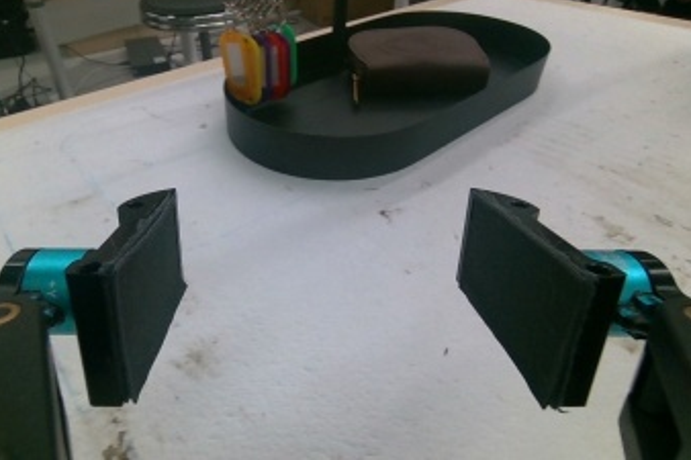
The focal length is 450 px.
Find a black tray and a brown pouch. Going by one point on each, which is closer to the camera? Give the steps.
Black tray: pixel (313, 138), depth ≈ 25.2 cm
Brown pouch: pixel (428, 60), depth ≈ 34.4 cm
Comparison: 25.2 < 34.4
Answer: black tray
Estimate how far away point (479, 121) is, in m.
0.31
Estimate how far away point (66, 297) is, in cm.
7.8
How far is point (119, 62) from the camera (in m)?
2.17
